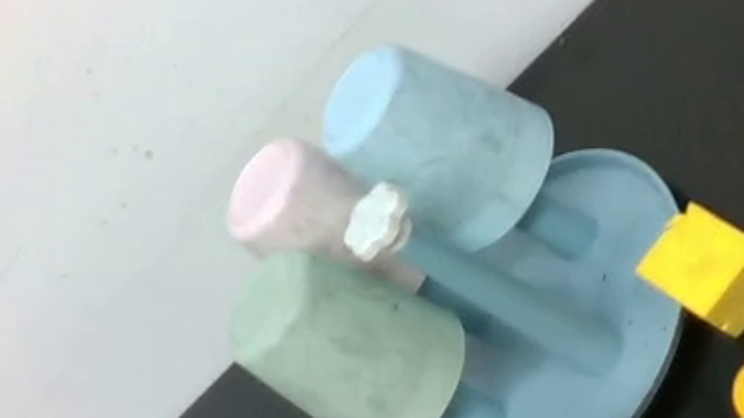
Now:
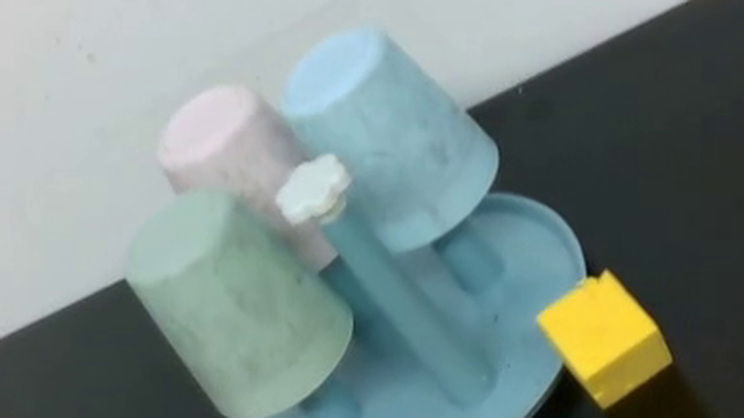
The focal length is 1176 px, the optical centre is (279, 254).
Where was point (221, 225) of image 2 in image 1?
[302, 283]
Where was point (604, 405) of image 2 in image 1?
[735, 333]
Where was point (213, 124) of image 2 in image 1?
[268, 187]
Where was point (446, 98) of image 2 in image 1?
[480, 85]
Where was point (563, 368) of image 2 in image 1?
[682, 309]
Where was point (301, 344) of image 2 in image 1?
[418, 369]
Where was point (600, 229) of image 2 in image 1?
[679, 156]
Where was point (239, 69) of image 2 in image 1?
[286, 117]
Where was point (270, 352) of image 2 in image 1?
[390, 386]
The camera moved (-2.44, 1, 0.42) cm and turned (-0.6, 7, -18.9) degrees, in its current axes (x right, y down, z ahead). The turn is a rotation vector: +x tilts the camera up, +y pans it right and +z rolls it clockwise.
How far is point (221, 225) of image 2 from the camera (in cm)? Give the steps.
In image 1: (302, 283)
Lens distortion: small
Corrected for the turn = (302, 283) rotated by (0.6, -7, 18.9) degrees = (152, 253)
Parallax in x = 152 − 221 = -69 px
Pixels from centre = 152 − 279 = -127 px
Depth = (focal length × move right − pixels from centre × move ahead) / parallax = (1176 × (-2.44) − (-127) × 0.42) / (-69) = (-2869.44 − (-53.34)) / (-69) = -2816.1 / (-69) = 40.8 cm
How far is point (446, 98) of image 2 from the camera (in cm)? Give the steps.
In image 1: (480, 85)
Lens distortion: small
Corrected for the turn = (480, 85) rotated by (0.6, -7, 18.9) degrees = (382, 125)
Parallax in x = 382 − 446 = -64 px
Pixels from centre = 382 − 279 = 103 px
Depth = (focal length × move right − pixels from centre × move ahead) / parallax = (1176 × (-2.44) − 103 × 0.42) / (-64) = (-2869.44 − 43.26) / (-64) = -2912.7 / (-64) = 45.5 cm
